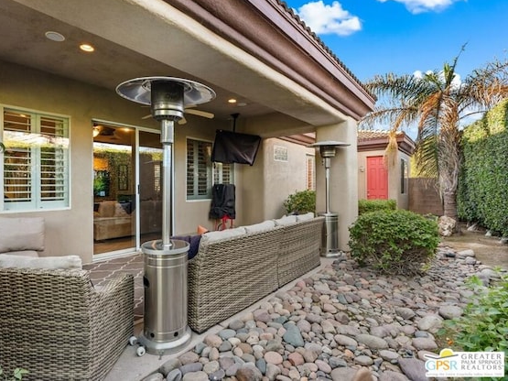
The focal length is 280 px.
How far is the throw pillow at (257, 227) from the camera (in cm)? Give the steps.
Edges: (245, 231), (275, 223)
Physical size ≈ 37.9 cm
Size in pixels = √((275 − 245)² + (231 − 223)²) = 31 px
Depth = focal length × physical size / size in pixels = 280 × 37.9 / 31 = 342.3 cm
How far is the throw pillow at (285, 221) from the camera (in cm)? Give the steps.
Edges: (275, 223), (296, 217)
Physical size ≈ 32.4 cm
Size in pixels = √((296 − 275)² + (223 − 217)²) = 22 px
Depth = focal length × physical size / size in pixels = 280 × 32.4 / 22 = 412.4 cm
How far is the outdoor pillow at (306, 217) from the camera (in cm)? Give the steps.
Edges: (296, 219), (314, 215)
Physical size ≈ 30.2 cm
Size in pixels = √((314 − 296)² + (219 − 215)²) = 18 px
Depth = focal length × physical size / size in pixels = 280 × 30.2 / 18 = 469.8 cm
